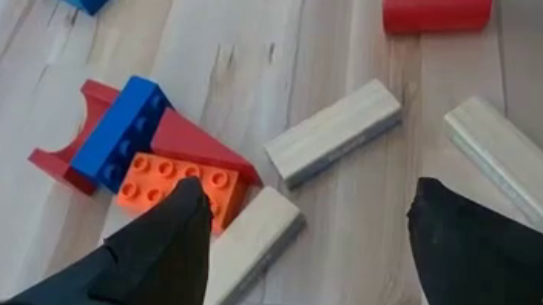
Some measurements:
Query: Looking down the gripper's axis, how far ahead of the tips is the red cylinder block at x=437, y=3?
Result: 20cm
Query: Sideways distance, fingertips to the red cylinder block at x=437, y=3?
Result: 9cm to the right
